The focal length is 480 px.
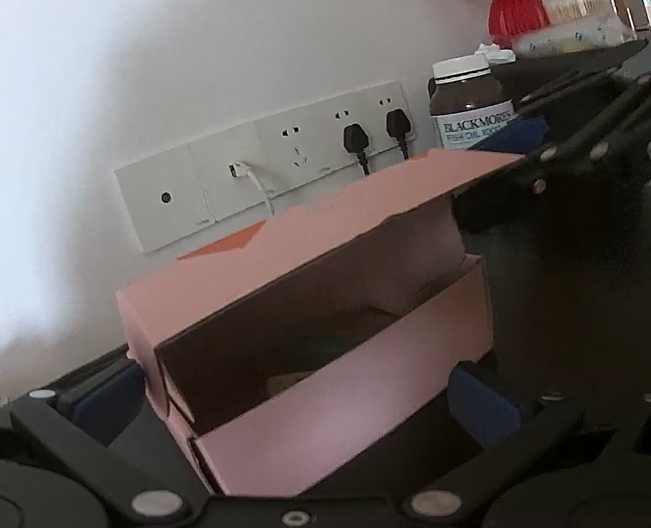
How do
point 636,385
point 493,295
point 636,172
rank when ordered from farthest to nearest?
point 493,295
point 636,385
point 636,172

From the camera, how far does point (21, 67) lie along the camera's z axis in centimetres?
35.7

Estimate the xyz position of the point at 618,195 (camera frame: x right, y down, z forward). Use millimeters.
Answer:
(308, -69, 427)

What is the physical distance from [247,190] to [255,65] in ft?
0.491

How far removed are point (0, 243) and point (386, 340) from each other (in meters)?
0.362

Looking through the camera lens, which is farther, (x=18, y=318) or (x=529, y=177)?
(x=18, y=318)

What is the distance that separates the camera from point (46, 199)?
38.9 cm

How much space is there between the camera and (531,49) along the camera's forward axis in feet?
1.819

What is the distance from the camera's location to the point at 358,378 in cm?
20.7

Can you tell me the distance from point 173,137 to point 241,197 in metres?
0.100

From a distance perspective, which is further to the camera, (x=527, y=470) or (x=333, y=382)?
(x=333, y=382)

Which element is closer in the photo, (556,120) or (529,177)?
(529,177)

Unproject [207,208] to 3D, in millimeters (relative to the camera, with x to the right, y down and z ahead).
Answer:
(-124, -58, 490)

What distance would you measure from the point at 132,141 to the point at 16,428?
1.362 ft

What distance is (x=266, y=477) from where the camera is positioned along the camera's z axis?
0.621 feet

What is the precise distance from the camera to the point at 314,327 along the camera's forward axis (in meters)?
0.228

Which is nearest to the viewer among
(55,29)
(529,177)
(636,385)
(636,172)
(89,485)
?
(89,485)

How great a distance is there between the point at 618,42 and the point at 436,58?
0.343 meters

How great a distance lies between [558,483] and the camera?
0.059 metres

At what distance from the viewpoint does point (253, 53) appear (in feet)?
1.683

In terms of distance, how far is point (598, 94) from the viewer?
0.661 ft

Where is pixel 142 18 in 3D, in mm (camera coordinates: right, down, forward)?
(-190, -259, 427)

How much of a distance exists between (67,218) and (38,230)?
0.103 feet
